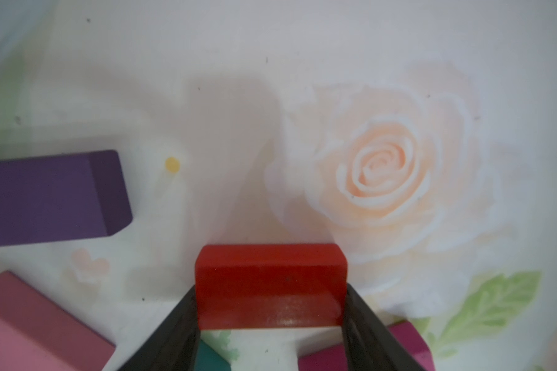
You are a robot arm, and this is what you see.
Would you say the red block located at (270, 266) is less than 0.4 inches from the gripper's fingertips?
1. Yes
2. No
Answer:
2.
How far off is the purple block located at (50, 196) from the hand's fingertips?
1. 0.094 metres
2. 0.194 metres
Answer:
1.
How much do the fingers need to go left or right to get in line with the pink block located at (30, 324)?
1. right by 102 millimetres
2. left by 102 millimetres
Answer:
2.
